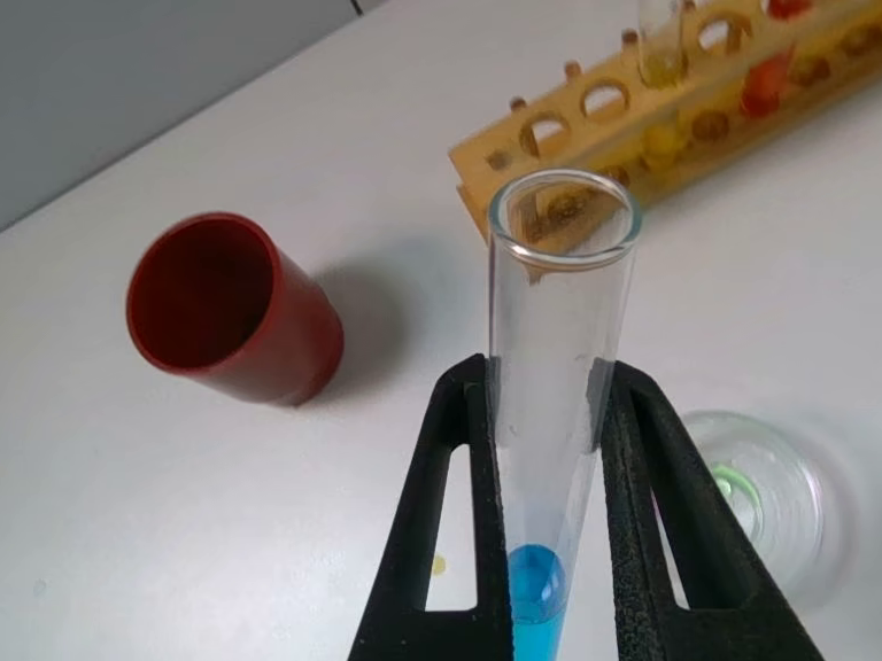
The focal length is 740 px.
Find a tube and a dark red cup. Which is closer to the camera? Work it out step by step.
Tube: pixel (581, 302), depth ≈ 10.0 cm
Dark red cup: pixel (230, 313), depth ≈ 41.6 cm
Depths: 10.0 < 41.6
Answer: tube
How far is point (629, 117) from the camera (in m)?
0.319
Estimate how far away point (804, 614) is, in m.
0.341
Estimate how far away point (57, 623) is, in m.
0.426
